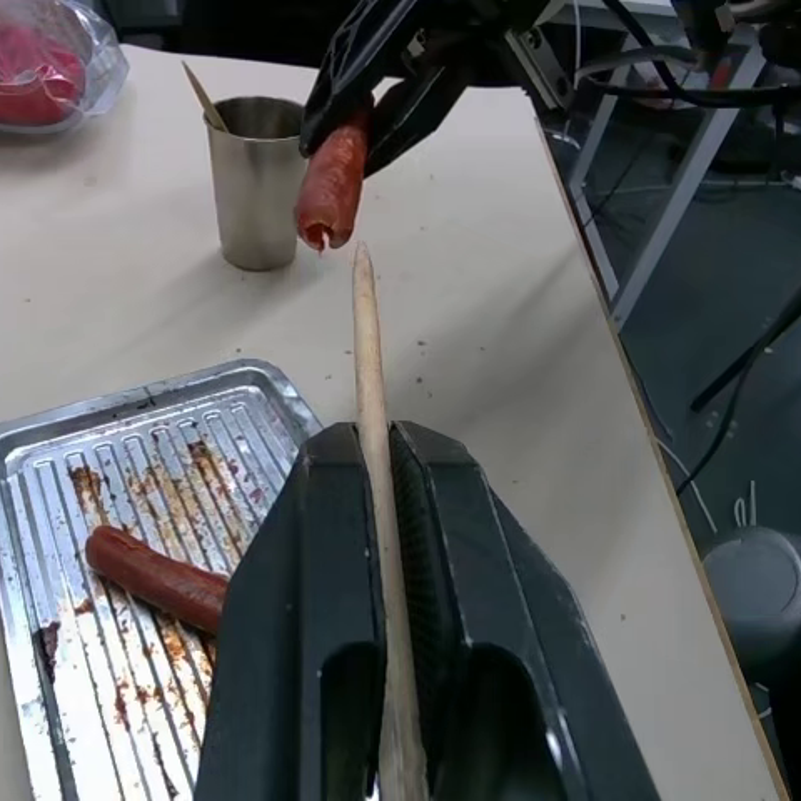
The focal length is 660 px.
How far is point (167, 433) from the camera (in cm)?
29.2
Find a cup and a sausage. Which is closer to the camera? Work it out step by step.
Cup: at (257, 166), depth ≈ 35.4 cm
Sausage: at (191, 593), depth ≈ 22.2 cm
Comparison: 22.2 < 35.4
Closer to the camera: sausage
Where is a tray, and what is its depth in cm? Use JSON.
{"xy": [181, 459], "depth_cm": 28.2}
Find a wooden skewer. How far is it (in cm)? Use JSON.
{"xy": [403, 775], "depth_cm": 6.6}
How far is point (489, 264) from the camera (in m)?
0.431
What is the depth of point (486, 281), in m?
0.417
